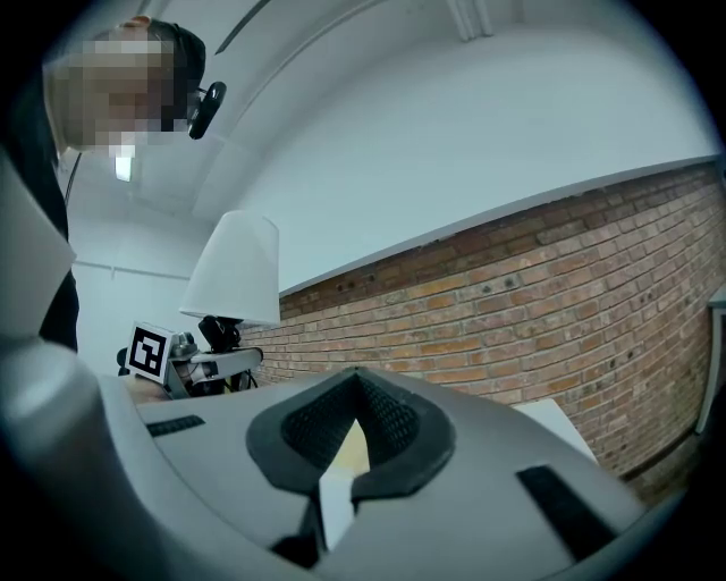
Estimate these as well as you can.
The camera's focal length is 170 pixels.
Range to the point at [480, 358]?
The point at [480, 358] sits about 52.4 centimeters away.
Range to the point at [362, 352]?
The point at [362, 352] sits about 78.4 centimeters away.
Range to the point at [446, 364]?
The point at [446, 364] sits about 58.4 centimeters away.
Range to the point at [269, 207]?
The point at [269, 207] sits about 116.1 centimeters away.
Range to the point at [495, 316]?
The point at [495, 316] sits about 51.6 centimeters away.
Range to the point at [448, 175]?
The point at [448, 175] sits about 51.2 centimeters away.
